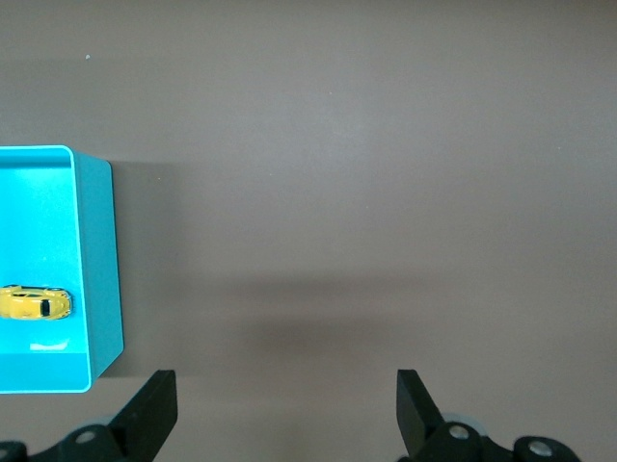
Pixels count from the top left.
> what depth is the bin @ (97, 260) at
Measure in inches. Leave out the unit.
20.2
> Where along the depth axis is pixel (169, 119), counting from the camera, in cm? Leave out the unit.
54.5
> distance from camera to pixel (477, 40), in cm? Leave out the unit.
52.6
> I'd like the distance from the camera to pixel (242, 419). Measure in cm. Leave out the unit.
59.9
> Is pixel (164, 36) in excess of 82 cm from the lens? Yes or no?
No
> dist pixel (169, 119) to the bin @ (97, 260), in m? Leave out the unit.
0.224
